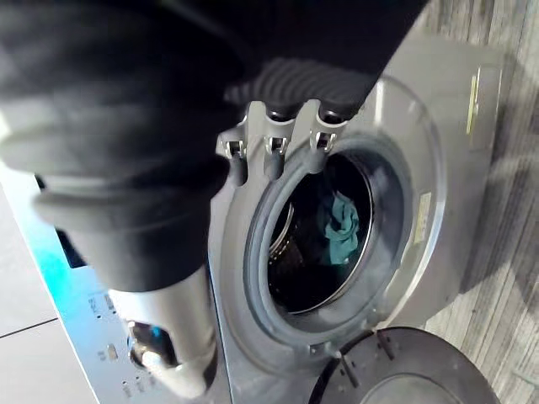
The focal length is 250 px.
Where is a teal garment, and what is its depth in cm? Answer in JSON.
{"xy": [338, 218], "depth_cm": 49.9}
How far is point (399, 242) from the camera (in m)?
0.527
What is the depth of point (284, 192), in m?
0.353
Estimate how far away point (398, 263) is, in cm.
54.3
